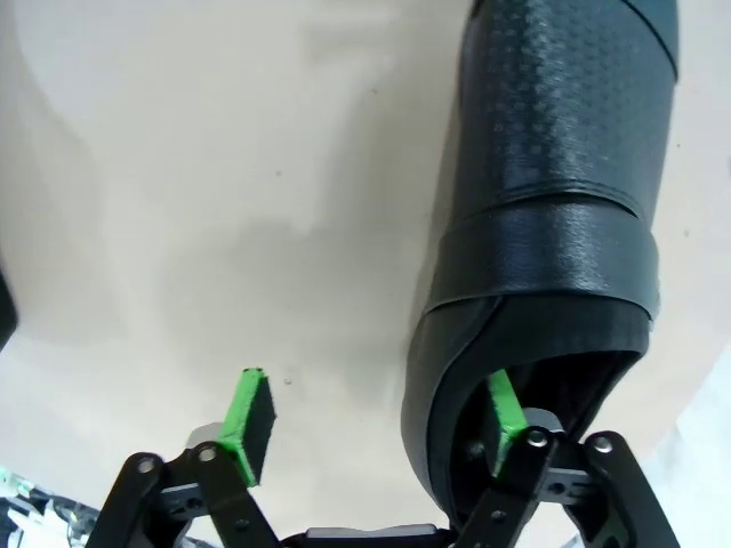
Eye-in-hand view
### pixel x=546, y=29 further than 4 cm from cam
yep

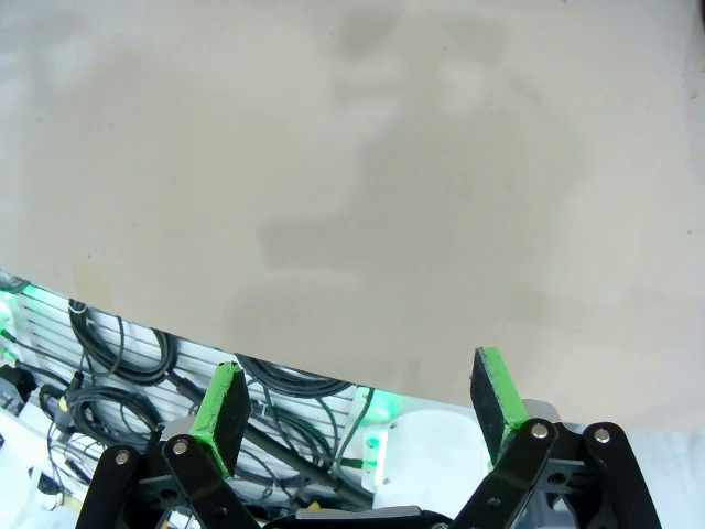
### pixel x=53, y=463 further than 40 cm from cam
yep

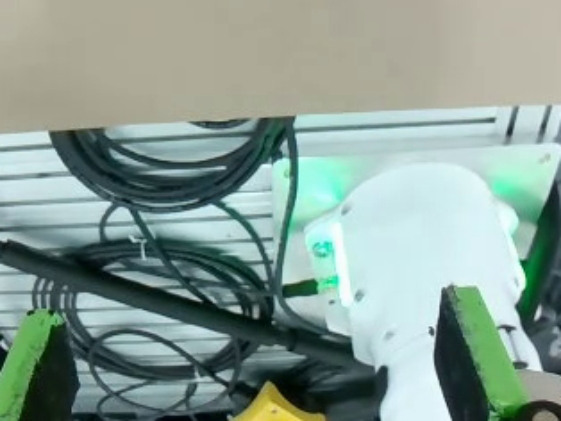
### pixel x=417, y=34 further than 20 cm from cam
yep

